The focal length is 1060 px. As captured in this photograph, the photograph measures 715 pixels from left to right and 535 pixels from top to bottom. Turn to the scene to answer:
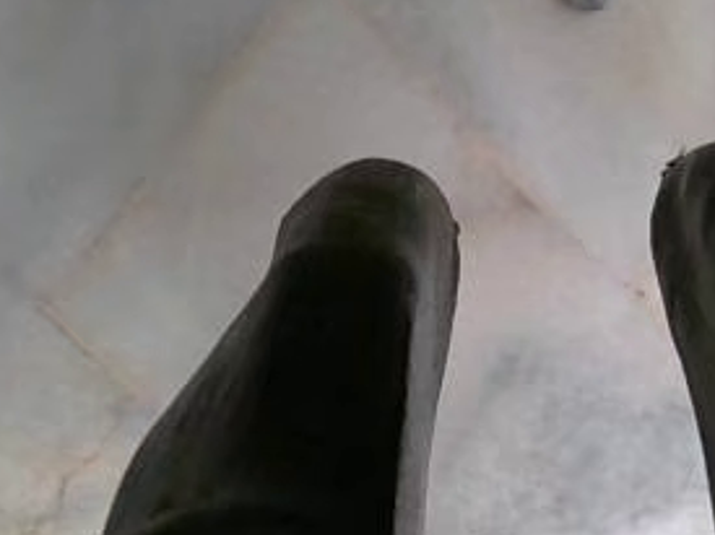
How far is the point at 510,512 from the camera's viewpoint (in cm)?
65.8

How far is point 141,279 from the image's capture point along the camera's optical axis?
0.66m

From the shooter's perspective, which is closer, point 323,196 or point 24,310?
point 323,196

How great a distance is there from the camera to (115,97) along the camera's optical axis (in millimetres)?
662

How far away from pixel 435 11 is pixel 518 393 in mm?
241

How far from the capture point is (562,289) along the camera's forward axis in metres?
0.65

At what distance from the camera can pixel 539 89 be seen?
653mm

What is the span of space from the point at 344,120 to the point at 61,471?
27.1 centimetres

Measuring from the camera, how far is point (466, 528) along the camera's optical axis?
66.0 centimetres

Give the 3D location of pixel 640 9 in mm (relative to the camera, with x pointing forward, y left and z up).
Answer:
(652, -176, 163)

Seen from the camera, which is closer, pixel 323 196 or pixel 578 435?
pixel 323 196

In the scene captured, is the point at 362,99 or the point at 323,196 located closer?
the point at 323,196

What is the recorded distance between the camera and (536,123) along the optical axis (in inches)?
25.70

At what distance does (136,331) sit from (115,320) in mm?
14

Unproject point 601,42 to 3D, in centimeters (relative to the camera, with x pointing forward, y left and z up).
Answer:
(65.2, -15.1, 14.1)

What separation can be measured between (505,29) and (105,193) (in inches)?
10.27

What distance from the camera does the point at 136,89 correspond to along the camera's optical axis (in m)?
0.66

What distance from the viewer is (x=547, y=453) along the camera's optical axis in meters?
0.66

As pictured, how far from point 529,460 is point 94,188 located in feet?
1.02

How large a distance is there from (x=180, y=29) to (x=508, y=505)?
0.35 metres

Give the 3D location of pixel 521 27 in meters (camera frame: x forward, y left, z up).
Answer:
(0.653, -0.101, 0.149)
